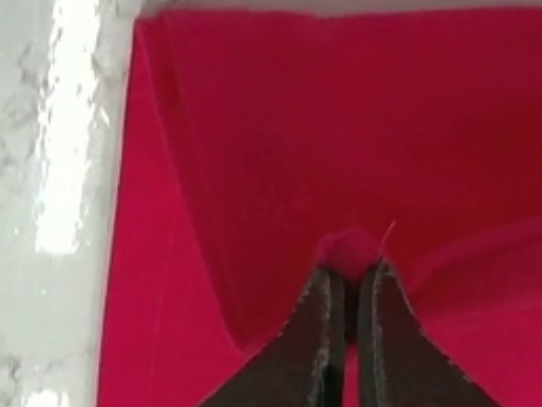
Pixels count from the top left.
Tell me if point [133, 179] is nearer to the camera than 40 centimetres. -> yes
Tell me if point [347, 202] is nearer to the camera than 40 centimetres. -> yes
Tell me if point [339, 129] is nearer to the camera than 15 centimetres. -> no
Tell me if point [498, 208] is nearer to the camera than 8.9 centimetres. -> no
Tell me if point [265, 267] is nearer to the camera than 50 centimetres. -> yes
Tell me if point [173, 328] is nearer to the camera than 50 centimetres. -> yes
